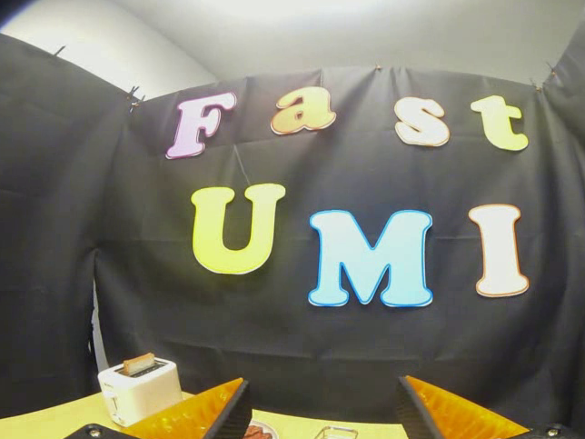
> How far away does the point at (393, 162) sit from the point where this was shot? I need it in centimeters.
Around 81.8 centimeters
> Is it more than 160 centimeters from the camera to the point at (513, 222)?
No
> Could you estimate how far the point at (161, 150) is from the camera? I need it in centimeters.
Around 109.4 centimeters
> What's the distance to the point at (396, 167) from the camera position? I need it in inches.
Around 31.9 inches
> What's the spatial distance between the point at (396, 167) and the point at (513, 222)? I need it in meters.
Around 0.382 meters
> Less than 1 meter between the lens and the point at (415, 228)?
Yes
